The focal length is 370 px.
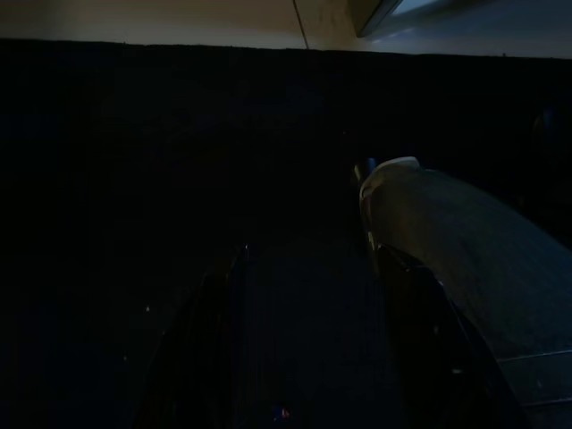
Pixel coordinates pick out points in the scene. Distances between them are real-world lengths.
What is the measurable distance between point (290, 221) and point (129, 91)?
0.340m

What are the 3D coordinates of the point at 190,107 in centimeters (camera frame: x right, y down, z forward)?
(-16.3, -17.3, 59.1)

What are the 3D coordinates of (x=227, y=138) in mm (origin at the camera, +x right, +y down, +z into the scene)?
(-104, -125, 597)

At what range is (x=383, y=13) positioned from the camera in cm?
46.7

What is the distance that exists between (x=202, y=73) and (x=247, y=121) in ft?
0.336

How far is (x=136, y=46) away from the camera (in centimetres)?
57.7

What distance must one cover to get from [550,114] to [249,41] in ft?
1.595

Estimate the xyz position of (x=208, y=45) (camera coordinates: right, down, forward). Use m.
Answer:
(-0.130, -0.267, 0.572)

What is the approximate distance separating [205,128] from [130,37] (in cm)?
18.6

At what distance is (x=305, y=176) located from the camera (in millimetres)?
600

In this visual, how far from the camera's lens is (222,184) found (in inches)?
24.11

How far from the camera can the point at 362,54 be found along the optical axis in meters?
0.565

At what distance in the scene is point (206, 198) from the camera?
2.032 ft

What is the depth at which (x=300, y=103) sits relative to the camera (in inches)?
22.79

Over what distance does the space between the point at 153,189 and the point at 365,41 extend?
421 millimetres

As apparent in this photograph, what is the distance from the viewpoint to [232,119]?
59.1cm

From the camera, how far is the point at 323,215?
0.612m

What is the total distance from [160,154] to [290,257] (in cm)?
28.1
